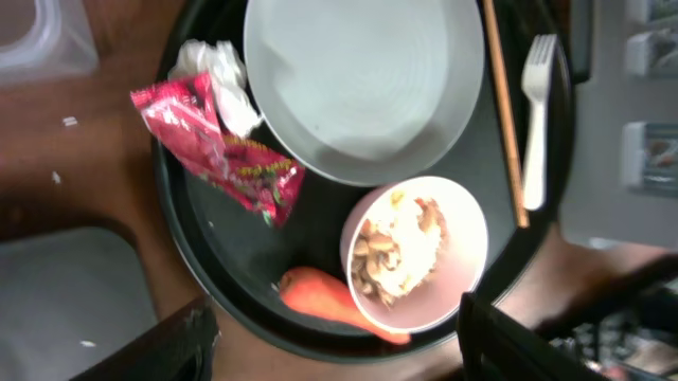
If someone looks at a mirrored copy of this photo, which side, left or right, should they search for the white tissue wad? right
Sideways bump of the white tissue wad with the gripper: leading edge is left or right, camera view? left
